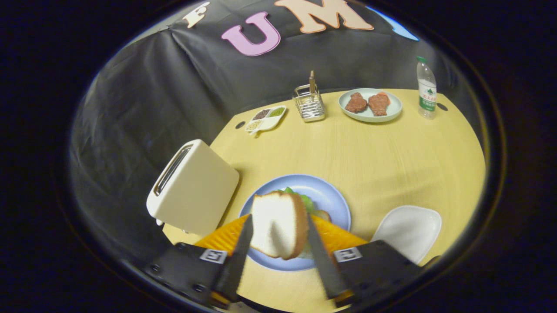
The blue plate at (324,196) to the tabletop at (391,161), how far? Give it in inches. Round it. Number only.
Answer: 7
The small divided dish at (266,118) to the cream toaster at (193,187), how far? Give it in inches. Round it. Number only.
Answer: 15
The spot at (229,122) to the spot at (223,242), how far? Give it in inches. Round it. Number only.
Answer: 30
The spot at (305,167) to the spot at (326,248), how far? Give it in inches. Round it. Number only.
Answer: 10
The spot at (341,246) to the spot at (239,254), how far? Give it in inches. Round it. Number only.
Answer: 3
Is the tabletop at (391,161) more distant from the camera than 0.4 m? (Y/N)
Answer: N.
